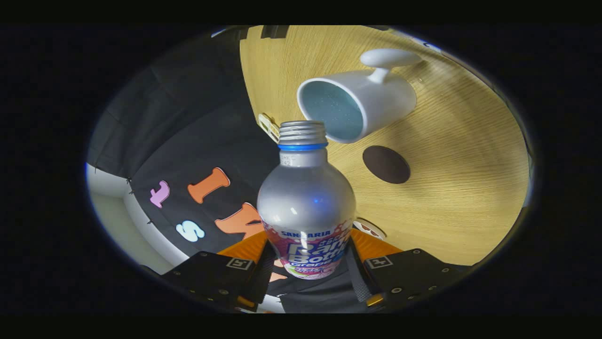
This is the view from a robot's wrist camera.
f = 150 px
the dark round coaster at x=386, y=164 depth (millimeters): 209
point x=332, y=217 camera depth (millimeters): 82
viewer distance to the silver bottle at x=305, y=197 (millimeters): 80
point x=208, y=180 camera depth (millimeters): 637
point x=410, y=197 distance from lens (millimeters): 204
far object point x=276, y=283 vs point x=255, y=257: point x=276, y=283
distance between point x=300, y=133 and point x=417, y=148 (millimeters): 149
